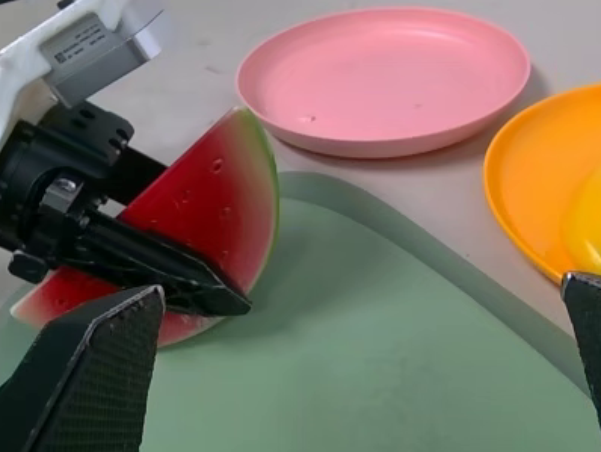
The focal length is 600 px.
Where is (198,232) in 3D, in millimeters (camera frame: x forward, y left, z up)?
(236, 40, -3)

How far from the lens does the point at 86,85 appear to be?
0.23m

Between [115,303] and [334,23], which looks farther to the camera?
[334,23]

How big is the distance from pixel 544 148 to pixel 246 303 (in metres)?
0.19

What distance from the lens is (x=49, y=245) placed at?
0.744 ft

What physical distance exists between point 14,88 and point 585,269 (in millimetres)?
231

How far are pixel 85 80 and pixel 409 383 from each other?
17.0cm

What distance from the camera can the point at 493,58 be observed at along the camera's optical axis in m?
0.42

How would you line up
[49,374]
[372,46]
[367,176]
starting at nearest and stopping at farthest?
[49,374] → [367,176] → [372,46]

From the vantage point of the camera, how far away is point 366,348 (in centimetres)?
24.9

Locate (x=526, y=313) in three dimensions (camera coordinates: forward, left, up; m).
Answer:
(0.249, -0.095, -0.037)

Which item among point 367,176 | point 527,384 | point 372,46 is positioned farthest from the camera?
point 372,46

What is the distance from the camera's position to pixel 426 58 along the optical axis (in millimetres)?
443

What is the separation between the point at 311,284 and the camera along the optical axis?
0.921 feet

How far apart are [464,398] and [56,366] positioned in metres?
0.19

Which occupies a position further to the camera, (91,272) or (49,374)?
(91,272)

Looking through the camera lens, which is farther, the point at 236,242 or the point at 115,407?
the point at 236,242

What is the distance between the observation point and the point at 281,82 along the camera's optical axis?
17.35 inches

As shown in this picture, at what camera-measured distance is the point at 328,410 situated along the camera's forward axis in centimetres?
22.8

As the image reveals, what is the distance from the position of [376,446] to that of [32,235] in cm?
15.2

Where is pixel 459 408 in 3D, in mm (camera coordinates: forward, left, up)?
(220, -60, -69)

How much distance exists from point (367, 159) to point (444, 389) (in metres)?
0.16

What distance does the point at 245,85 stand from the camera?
410 millimetres
